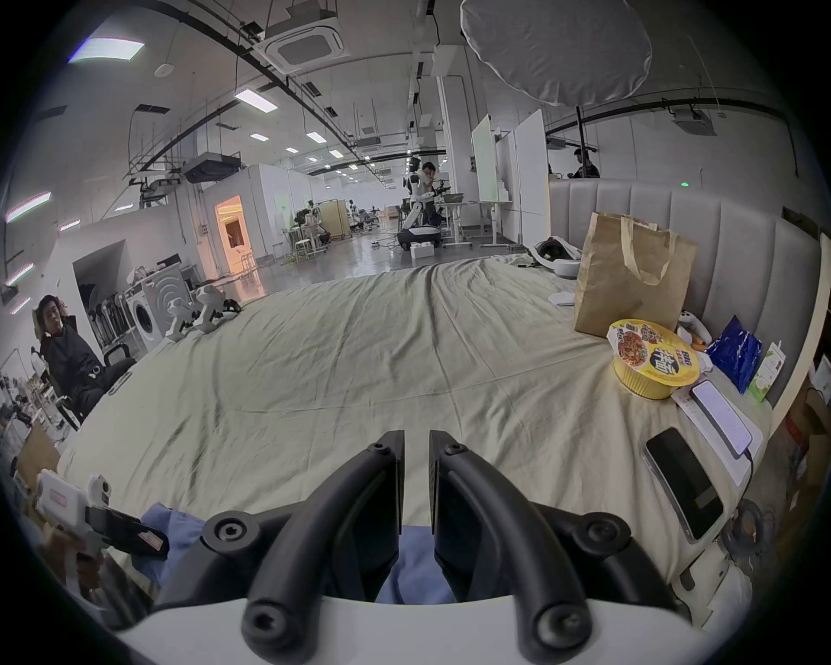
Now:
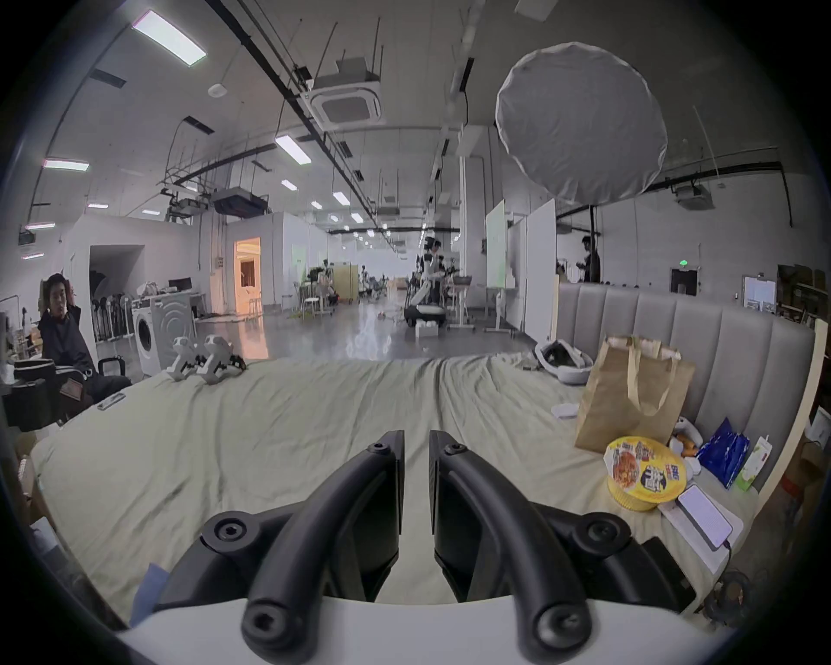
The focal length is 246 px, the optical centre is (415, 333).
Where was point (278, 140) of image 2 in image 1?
[239, 96]
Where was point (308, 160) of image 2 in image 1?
[274, 107]
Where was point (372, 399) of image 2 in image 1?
[363, 306]
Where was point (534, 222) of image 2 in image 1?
[522, 133]
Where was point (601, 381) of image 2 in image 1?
[595, 254]
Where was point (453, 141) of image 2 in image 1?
[427, 63]
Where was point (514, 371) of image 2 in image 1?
[509, 268]
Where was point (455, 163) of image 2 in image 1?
[432, 84]
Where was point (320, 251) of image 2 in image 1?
[303, 194]
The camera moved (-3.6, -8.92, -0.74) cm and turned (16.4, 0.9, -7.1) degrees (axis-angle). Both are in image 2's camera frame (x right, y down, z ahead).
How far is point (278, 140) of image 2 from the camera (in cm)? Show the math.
Same point in image 1: (239, 96)
Lens distortion: too large to triangulate
Depth ≈ 291.6 cm
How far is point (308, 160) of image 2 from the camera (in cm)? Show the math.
Same point in image 1: (274, 107)
Lens distortion: too large to triangulate
Depth ≈ 390.1 cm
